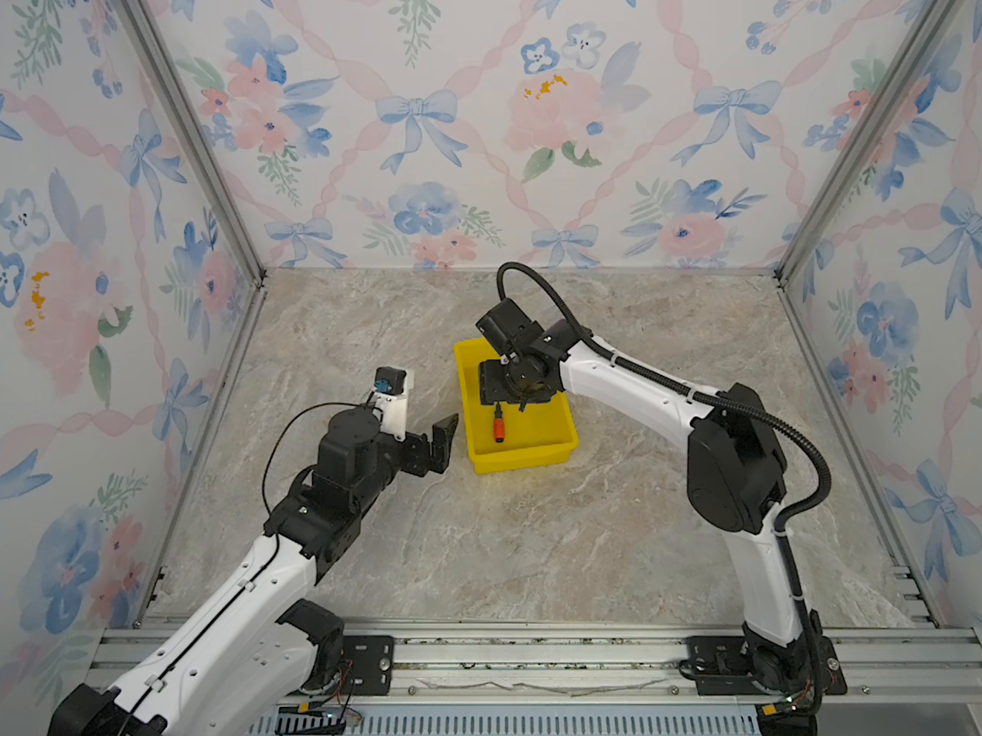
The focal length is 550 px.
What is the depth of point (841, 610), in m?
0.803
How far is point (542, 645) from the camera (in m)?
0.788
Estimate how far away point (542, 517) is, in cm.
89.0
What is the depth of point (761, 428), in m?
0.556
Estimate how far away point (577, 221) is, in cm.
116.2
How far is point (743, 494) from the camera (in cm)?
54.1
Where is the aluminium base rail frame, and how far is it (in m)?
(612, 652), 0.776 m
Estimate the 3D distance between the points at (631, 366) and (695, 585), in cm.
42.3
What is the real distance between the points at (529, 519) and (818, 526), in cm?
45.6
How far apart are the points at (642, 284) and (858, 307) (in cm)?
40.0
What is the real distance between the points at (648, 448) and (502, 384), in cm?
31.2
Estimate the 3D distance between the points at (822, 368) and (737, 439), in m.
0.678
